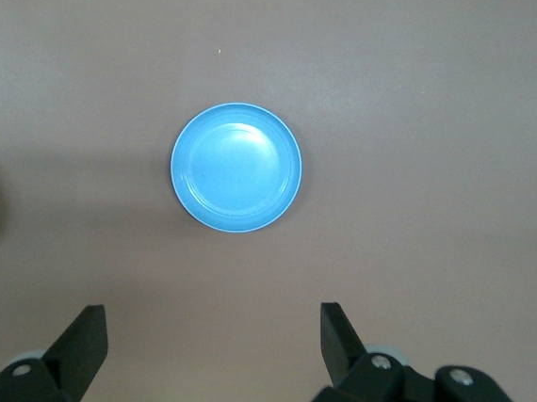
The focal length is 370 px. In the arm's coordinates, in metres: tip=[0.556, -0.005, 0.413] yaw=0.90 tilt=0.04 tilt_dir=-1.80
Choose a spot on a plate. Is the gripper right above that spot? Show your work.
Plate: pixel (236, 162)
Spot straight below the gripper: (238, 180)
Offset right in the picture ~ -0.002 m
Offset up in the picture ~ 0.029 m
Picture right, in the arm's axes = (cos(yaw), sin(yaw)) = (cos(0.90), sin(0.90)) = (0.622, 0.783)
Picture up, in the arm's axes = (-sin(yaw), cos(yaw)) = (-0.783, 0.622)
Move = offset right * picture right + offset up * picture up = -0.002 * (0.622, 0.783) + 0.029 * (-0.783, 0.622) = (-0.024, 0.016) m
Goal = tip + move = (0.556, -0.005) + (-0.024, 0.016) = (0.532, 0.011) m
Distance to move = sqrt((-0.024)**2 + 0.016**2) = 0.029 m
Lined up (within 0.02 m)? 0.029 >= 0.02, so no
